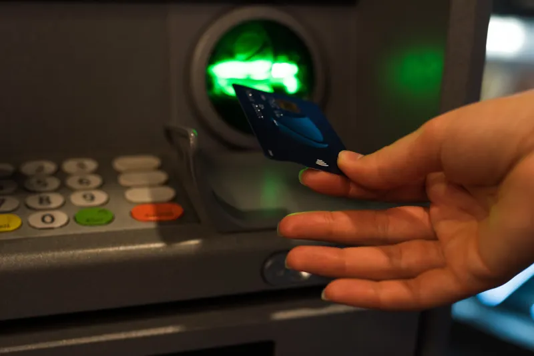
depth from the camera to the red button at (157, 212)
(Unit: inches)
19.2 in.
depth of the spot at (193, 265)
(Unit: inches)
18.5 in.
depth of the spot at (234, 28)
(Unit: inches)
23.5 in.
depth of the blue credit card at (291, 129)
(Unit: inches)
18.1 in.
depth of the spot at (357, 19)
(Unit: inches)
24.2 in.
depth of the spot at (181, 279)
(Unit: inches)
18.5 in.
